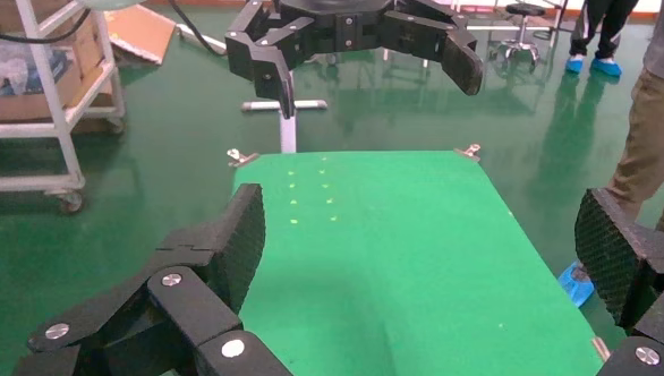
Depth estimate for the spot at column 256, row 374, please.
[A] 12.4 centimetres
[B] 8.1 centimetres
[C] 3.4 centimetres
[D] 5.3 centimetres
[B]
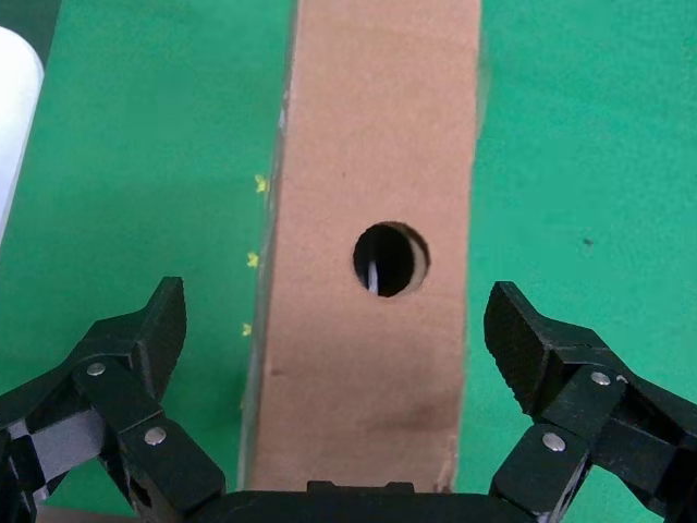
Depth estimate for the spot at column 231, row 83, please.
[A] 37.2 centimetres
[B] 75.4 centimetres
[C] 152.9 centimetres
[A]
